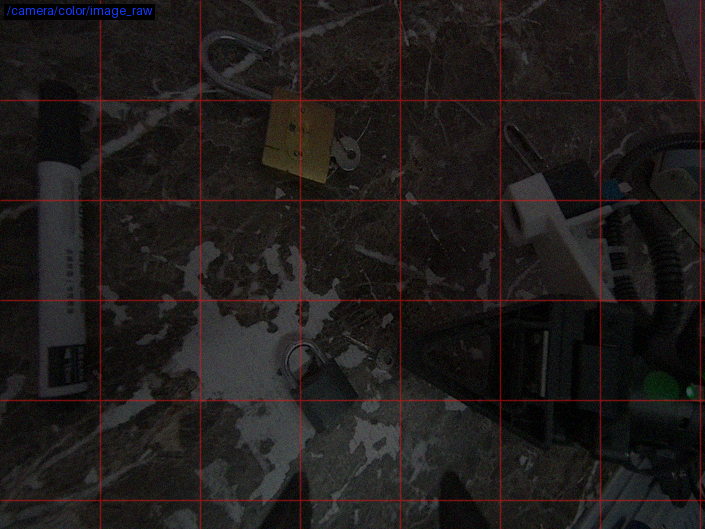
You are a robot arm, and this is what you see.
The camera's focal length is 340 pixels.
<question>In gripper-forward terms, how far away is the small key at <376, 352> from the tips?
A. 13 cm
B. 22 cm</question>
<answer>A. 13 cm</answer>
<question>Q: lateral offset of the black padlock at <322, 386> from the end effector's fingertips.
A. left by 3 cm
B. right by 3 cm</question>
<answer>A. left by 3 cm</answer>
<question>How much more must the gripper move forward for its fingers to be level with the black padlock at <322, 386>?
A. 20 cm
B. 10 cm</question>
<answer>B. 10 cm</answer>
